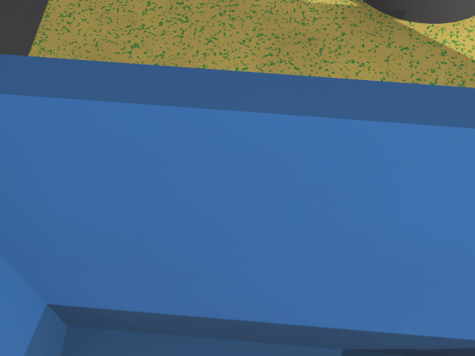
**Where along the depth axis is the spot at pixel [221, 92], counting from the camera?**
approximately 136 mm

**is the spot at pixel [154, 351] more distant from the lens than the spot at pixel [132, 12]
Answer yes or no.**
no

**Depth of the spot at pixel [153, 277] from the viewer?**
approximately 241 mm

